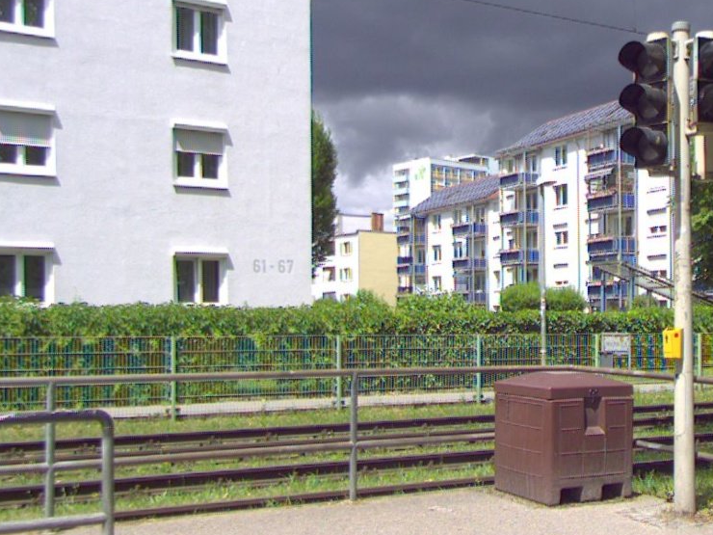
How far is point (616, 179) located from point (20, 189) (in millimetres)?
45694

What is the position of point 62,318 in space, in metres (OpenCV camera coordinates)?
(-4.31, 0.74, 14.60)

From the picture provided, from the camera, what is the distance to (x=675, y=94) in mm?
6176

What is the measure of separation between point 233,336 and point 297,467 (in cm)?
689

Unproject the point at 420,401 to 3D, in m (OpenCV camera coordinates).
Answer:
(1.01, 2.01, 14.70)

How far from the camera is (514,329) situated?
1809cm

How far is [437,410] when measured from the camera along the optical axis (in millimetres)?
13436

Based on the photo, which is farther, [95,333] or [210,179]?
[210,179]

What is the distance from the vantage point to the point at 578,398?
6.56m

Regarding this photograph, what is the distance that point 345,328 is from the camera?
16619 mm

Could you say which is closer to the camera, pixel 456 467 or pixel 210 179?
pixel 456 467

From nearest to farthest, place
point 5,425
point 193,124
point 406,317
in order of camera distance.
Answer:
point 5,425, point 406,317, point 193,124

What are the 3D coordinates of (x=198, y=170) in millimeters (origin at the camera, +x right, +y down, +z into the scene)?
(-3530, -2121, 22297)

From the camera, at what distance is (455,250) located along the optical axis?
79.7 meters

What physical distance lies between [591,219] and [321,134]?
2860 cm

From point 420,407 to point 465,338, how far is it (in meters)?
3.75

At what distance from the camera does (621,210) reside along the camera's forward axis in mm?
61381

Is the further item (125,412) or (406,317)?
(406,317)

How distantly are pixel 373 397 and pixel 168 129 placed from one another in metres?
9.76

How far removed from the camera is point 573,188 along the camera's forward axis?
6566 cm

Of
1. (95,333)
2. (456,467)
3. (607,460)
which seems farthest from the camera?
(95,333)

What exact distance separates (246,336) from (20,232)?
6973 millimetres

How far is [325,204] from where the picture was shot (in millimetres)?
41693
